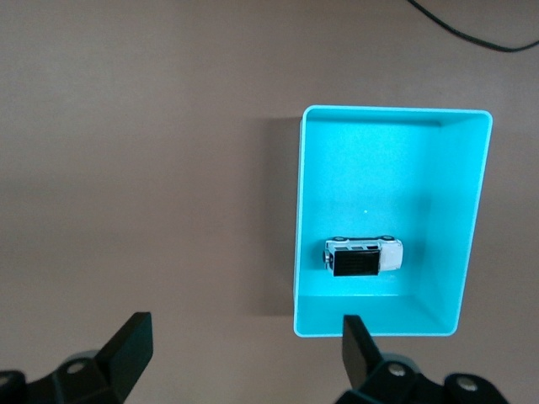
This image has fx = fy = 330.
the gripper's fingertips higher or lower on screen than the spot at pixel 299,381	higher
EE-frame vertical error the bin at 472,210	up: 0.019m
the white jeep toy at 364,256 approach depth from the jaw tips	0.324m
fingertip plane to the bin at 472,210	0.267m
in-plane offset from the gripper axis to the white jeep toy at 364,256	right: 0.154m, down: 0.059m
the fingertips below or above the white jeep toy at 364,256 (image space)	below
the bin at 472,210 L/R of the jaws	right
